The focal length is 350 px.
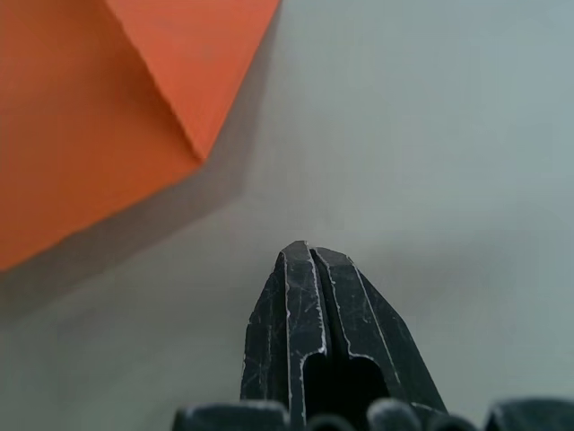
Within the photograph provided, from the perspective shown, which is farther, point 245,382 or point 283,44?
point 283,44

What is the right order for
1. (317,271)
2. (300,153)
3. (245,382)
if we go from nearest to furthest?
(245,382), (317,271), (300,153)

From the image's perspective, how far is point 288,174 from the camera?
107 millimetres

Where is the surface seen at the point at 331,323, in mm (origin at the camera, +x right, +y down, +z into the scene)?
(8, 20, 64)

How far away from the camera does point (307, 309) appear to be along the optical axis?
2.56 inches

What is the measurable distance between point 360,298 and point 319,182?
0.046m

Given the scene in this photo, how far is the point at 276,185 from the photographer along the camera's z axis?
0.106 meters

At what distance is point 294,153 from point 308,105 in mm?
17

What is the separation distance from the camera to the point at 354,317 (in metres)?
0.064

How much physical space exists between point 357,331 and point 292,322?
0.45 inches

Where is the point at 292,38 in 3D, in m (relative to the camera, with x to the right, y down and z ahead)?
(0.002, -0.057, 0.114)

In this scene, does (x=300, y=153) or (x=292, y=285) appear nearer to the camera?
(x=292, y=285)

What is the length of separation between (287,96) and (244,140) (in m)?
0.020

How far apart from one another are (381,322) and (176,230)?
0.200 ft

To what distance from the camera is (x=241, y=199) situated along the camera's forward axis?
104 mm

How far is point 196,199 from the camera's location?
10.1 cm

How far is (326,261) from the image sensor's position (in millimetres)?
84

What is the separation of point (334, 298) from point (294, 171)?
4.9 cm

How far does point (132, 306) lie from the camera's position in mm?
92

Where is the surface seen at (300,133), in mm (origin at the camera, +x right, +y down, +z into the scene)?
(4, -25, 110)

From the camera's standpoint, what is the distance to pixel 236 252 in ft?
0.323

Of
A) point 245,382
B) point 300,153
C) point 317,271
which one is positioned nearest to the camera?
point 245,382
